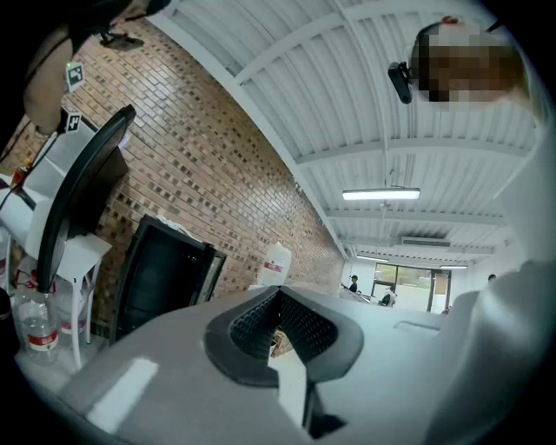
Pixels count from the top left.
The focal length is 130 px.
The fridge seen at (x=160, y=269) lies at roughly 65 cm from the camera.
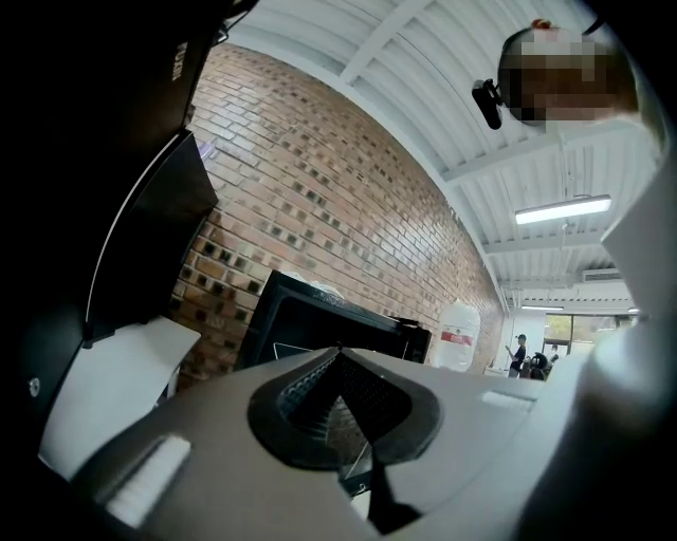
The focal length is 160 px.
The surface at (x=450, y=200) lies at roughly 149 cm from the camera.
